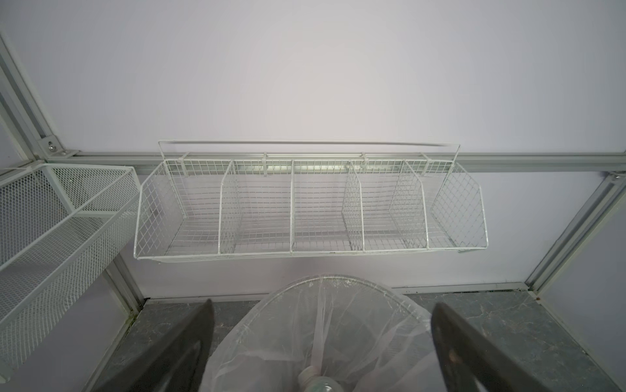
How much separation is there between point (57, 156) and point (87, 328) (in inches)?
13.85

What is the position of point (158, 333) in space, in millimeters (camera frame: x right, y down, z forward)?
(-381, 317, 530)

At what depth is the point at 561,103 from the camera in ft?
1.396

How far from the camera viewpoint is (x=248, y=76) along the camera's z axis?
0.367 meters

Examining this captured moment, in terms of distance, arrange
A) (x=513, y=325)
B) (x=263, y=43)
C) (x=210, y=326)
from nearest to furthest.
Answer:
(x=210, y=326) → (x=263, y=43) → (x=513, y=325)

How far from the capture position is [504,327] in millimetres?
577

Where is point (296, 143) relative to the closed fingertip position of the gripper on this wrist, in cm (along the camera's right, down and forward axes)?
(-3.8, -14.0, 33.4)

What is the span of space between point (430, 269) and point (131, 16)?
811 mm

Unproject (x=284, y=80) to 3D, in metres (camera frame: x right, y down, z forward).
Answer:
(-0.054, -0.179, 0.374)

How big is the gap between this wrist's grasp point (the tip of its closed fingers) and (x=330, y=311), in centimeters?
30.2

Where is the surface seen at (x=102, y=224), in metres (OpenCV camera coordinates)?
(-0.357, 0.048, 0.366)

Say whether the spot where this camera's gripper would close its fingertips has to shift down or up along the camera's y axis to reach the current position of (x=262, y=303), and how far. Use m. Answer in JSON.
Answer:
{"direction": "down", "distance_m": 0.093}

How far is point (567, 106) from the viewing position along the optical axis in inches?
16.94

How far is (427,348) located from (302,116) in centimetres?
37.7

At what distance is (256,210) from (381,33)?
0.391m

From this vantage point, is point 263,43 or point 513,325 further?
point 513,325

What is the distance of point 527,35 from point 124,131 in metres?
0.714

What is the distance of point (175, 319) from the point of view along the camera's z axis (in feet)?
1.834

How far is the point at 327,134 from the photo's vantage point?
424 mm

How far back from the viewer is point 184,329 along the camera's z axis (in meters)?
0.078

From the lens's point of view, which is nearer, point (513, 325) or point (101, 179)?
point (101, 179)

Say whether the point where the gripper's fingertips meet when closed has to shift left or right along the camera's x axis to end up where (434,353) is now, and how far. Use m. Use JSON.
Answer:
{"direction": "right", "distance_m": 0.144}

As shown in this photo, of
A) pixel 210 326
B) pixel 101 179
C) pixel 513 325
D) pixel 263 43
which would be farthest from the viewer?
pixel 513 325

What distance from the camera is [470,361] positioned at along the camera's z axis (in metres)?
0.071

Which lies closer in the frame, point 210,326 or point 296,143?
point 210,326

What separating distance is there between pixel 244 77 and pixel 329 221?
1.076 feet

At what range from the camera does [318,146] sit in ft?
1.424
